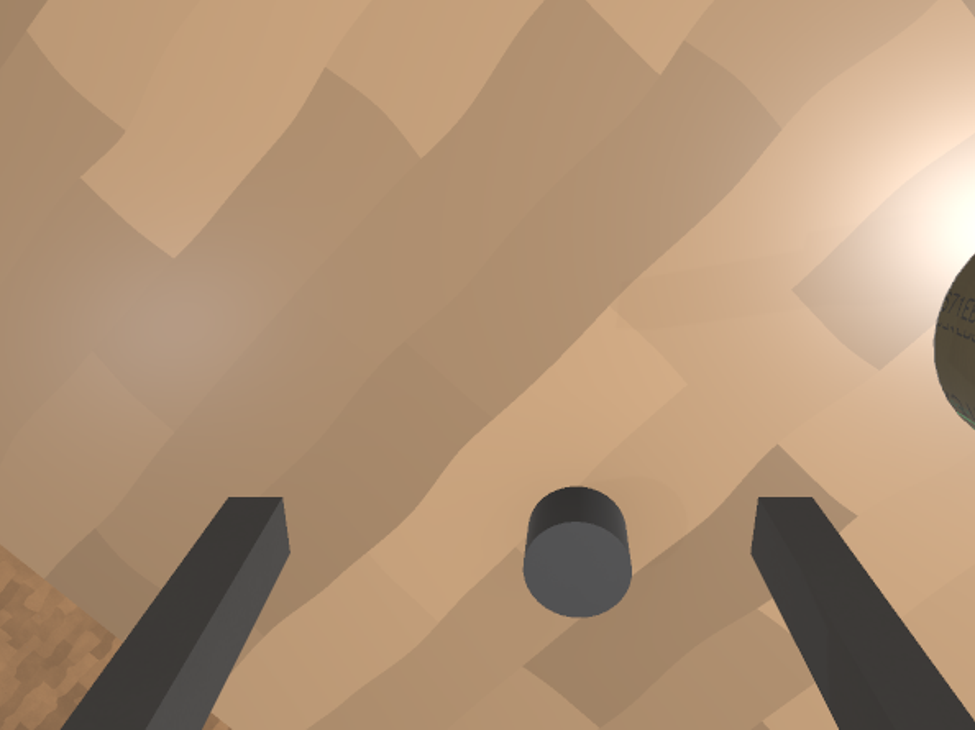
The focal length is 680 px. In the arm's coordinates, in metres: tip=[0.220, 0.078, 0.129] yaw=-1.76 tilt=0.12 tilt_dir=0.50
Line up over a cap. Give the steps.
Cap: pixel (576, 553)
Spot straight below the gripper: (542, 379)
Offset right in the picture ~ 0.013 m
Offset up in the picture ~ -0.053 m
Picture right, in the arm's axes = (cos(yaw), sin(yaw)) = (cos(-1.76), sin(-1.76)) = (-0.188, -0.982)
Picture up, in the arm's axes = (-sin(yaw), cos(yaw)) = (0.982, -0.188)
Move = offset right * picture right + offset up * picture up = 0.013 * (-0.188, -0.982) + (-0.053) * (0.982, -0.188) = (-0.054, -0.003) m
Target = tip + move = (0.220, 0.078) + (-0.054, -0.003) = (0.166, 0.075) m
Length of the move = sqrt((-0.054)**2 + (-0.003)**2) = 0.054 m
Lined up to begin with (within 0.02 m)? 0.054 >= 0.02, so no
